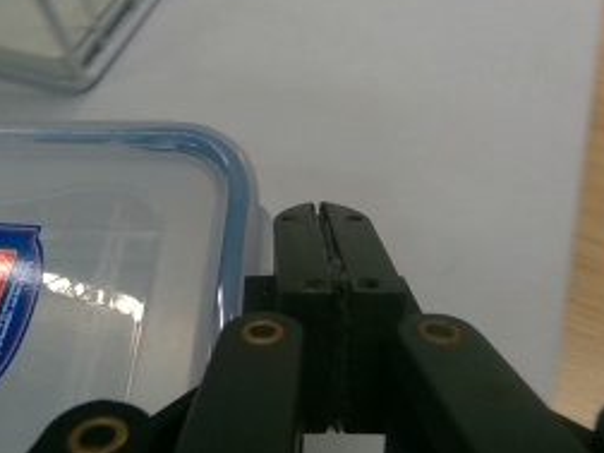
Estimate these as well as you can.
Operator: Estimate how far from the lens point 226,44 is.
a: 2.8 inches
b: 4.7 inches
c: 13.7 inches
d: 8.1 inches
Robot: d
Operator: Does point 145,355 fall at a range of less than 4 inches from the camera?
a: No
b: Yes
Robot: a
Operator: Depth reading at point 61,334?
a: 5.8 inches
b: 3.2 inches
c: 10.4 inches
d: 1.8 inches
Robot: a
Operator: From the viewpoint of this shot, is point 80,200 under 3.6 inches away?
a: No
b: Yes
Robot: a
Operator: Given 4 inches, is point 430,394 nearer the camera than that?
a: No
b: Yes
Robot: b
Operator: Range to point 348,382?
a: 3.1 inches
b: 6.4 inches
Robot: a
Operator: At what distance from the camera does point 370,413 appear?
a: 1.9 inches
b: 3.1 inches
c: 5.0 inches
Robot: b
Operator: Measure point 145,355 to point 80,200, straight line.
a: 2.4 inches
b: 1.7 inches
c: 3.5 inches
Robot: a
